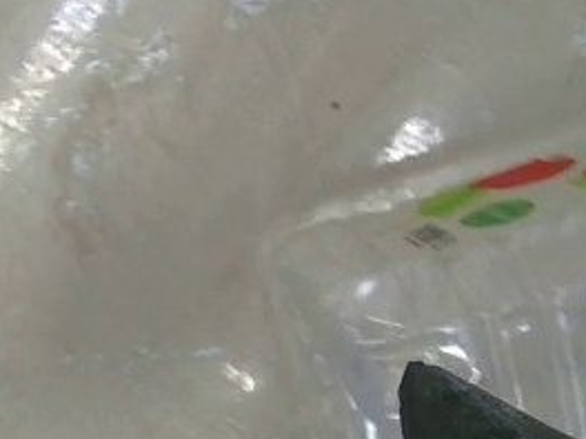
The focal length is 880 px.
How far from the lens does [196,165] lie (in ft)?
0.860

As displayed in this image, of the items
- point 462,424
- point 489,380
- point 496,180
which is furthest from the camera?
point 496,180

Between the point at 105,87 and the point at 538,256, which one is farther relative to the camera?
the point at 105,87

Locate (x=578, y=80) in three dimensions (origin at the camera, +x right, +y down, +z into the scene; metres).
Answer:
(0.082, -0.040, 0.275)

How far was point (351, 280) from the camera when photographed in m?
0.206

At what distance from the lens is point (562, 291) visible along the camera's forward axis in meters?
0.204

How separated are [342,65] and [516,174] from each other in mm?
58

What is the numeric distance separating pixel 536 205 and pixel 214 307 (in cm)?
10.0

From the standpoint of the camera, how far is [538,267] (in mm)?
205

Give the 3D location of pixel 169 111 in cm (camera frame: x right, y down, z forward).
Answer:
(-3.7, -3.2, 25.9)

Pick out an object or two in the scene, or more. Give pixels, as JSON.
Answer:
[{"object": "larger clear bottle", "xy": [582, 291]}]

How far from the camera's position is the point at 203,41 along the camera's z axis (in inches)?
10.14

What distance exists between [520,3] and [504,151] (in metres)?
0.043

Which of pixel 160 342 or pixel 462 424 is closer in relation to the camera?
pixel 462 424

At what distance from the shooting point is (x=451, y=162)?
0.273 m

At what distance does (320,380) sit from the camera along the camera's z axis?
0.909ft

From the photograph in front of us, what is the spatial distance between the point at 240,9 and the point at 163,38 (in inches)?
0.94

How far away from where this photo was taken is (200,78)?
0.849 ft
